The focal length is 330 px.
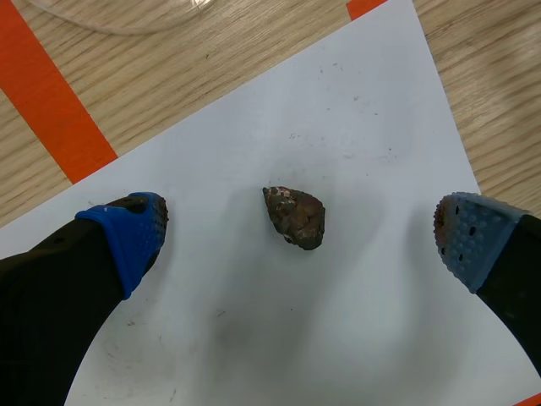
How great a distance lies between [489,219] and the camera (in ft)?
0.273

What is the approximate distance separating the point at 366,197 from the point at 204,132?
6.8 cm

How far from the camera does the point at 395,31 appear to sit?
11.8cm

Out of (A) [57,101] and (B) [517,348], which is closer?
(A) [57,101]

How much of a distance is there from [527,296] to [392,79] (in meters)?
0.084

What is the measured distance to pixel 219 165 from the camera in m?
0.125

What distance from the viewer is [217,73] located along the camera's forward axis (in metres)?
0.117

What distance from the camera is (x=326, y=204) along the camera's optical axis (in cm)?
13.3

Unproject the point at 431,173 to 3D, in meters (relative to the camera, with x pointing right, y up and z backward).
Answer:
(0.064, 0.014, -0.134)

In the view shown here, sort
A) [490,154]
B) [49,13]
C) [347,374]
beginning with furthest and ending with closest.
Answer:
[347,374] > [490,154] > [49,13]

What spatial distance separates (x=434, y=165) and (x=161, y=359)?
14.2 cm

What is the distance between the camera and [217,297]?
14.0cm

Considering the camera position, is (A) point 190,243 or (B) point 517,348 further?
(B) point 517,348

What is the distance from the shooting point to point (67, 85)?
0.113 metres

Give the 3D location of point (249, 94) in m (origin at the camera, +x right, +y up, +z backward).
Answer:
(-0.009, 0.041, -0.120)

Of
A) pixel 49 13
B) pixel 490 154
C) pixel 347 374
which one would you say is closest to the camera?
pixel 49 13

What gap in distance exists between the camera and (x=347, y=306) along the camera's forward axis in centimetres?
14.7

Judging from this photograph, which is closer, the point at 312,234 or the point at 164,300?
the point at 312,234

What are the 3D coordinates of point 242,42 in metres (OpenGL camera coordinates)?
(-0.011, 0.058, -0.115)

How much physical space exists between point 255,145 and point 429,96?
2.70 inches

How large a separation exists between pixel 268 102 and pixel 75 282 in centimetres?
8.4

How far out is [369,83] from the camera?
0.122 meters

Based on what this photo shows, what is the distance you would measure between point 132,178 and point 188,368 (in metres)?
0.087
